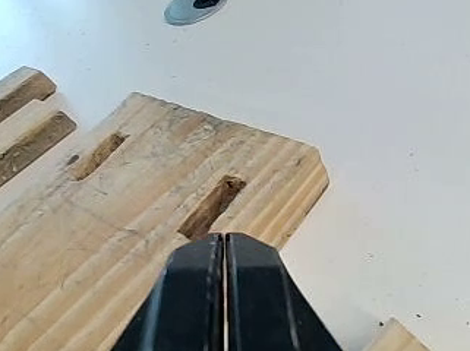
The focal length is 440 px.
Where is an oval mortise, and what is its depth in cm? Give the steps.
Location: (106, 149)
Edges: (73, 178), (121, 135)
Apparent size = √((121 - 73)² + (178 - 135)²) = 64 px
True size ≈ 3.8 cm
Depth = focal length × true size / apparent size = 440 × 3.8 / 64 = 26.1 cm
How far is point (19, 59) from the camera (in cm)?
44.3
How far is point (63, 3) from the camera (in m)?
0.500
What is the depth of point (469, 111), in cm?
22.8
